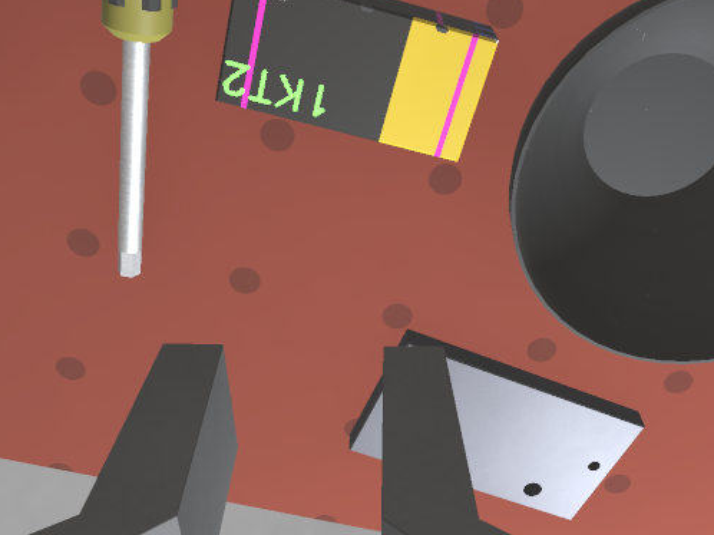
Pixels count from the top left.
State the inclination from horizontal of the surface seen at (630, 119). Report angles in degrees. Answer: ~0°
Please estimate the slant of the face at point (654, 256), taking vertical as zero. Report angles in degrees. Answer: ~41°
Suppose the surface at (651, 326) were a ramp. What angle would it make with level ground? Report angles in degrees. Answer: ~74°
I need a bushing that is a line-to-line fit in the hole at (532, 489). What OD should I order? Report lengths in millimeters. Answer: ~8 mm
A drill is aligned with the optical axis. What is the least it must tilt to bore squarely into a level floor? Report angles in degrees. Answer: ~30°
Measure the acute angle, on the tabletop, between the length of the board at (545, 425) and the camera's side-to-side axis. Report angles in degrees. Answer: ~22°
